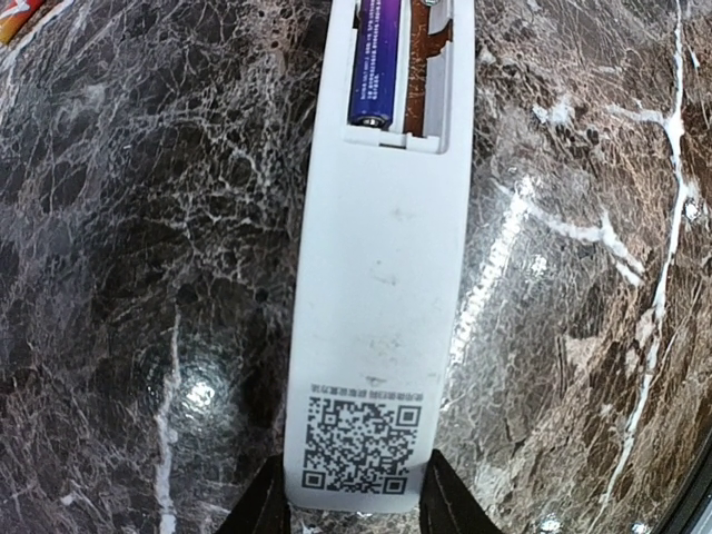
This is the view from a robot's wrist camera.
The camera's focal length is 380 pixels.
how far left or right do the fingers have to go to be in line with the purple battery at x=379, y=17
0.5 centimetres right.
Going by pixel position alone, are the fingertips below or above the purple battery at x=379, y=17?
Below.
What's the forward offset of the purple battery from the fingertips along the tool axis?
Roughly 3.2 centimetres.
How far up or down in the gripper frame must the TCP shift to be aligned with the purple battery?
11.0 centimetres up.
